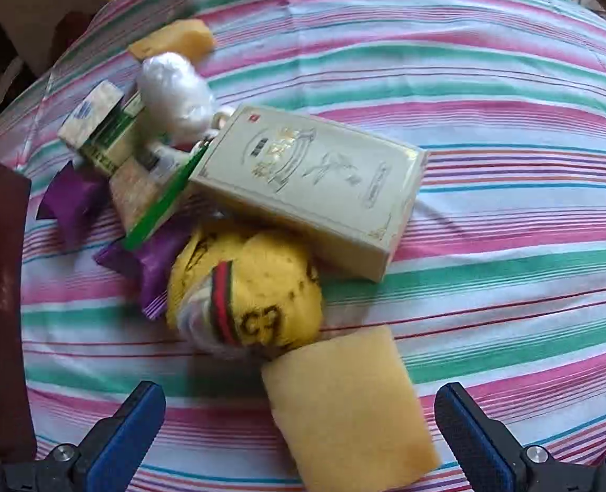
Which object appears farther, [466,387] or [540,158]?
[540,158]

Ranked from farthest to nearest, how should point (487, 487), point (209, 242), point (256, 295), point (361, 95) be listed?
point (361, 95)
point (209, 242)
point (256, 295)
point (487, 487)

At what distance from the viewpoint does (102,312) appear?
177 millimetres

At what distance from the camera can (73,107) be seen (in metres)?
0.271

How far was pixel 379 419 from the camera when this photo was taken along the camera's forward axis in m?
0.108

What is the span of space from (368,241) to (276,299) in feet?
0.140

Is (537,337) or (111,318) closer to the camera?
(537,337)

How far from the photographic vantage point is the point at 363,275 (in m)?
0.154

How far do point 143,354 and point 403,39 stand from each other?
0.952 feet

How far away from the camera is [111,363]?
16.3 centimetres

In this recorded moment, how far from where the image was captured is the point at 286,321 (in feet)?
0.420

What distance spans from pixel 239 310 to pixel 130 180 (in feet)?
0.382

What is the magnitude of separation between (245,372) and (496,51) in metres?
0.300

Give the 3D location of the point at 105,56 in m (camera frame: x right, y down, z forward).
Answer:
(-0.237, -0.244, 0.293)

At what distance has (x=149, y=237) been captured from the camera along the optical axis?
0.161 m

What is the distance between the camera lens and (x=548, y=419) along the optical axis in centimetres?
11.1

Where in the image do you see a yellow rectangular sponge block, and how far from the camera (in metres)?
(348,416), 0.111 metres

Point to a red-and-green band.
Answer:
(222, 298)

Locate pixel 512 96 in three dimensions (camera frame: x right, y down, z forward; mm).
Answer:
(149, -114, 180)
